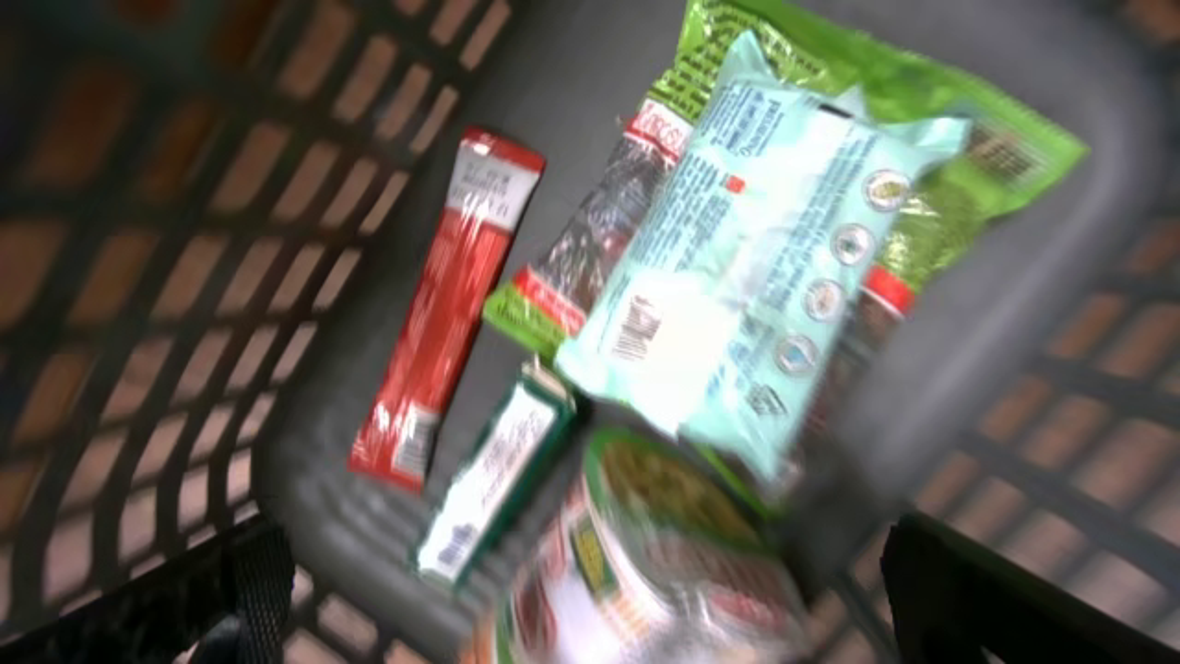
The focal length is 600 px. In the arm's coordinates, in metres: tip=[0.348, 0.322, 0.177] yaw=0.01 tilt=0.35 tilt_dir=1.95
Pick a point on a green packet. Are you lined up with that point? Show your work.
Green packet: pixel (522, 434)
Going straight down, the gripper lands at: (632, 391)
Error right in the picture ≈ -0.041 m
Error up in the picture ≈ -0.021 m
Picture right, in the arm's axes = (cos(yaw), sin(yaw)) = (cos(0.01), sin(0.01)) = (1.000, 0.010)
Picture up, in the arm's axes = (-sin(yaw), cos(yaw)) = (-0.010, 1.000)
Move = error right · picture right + error up · picture up = -0.041 · (1.000, 0.010) + (-0.021) · (-0.010, 1.000) = (-0.041, -0.021) m
New position = tip + move = (0.348, 0.322) + (-0.041, -0.021) = (0.307, 0.301) m
Distance to move = √((-0.041)² + (-0.021)²) = 0.046 m
Lined up (within 0.02 m)? 0.046 ≥ 0.02, so no
